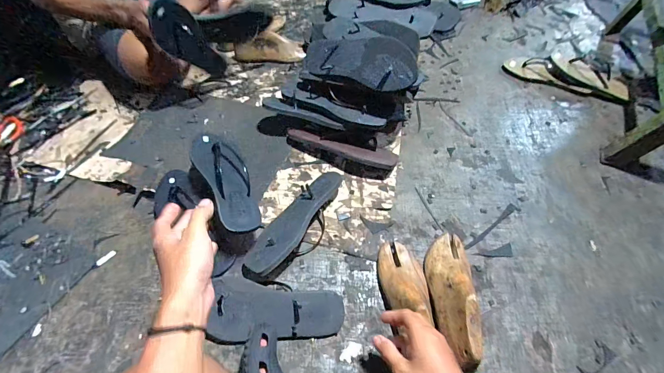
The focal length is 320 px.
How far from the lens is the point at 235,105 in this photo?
34.20 inches

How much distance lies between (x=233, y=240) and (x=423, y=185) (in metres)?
0.435

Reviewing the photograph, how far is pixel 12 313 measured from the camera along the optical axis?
0.574m

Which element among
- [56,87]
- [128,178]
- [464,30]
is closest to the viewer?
[128,178]

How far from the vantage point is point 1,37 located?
91.6 cm

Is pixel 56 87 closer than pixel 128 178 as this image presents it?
No

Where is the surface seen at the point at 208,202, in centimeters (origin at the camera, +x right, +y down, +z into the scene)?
(-14.7, 1.9, 38.5)

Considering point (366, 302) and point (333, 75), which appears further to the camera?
point (333, 75)

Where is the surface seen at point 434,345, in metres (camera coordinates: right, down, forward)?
(0.121, 0.188, 0.382)

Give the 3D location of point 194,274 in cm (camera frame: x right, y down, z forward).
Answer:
(-13.4, 8.5, 31.4)

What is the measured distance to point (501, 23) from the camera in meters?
1.145

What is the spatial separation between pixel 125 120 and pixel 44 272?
15.70 inches

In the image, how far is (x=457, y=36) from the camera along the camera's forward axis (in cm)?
108.8

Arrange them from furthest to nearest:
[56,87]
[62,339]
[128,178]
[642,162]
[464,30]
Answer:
[464,30] > [56,87] > [642,162] > [128,178] > [62,339]

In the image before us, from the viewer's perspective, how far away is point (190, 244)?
1.084ft

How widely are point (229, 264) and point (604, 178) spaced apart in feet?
2.827

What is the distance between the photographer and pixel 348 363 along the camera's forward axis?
1.753 feet

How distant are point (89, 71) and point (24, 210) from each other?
1.462ft

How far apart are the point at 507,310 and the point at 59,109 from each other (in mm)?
1149

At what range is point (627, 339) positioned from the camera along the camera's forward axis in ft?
1.841

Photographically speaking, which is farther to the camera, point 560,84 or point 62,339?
point 560,84

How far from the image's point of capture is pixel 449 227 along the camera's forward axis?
0.688 m

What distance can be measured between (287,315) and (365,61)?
51.1 centimetres
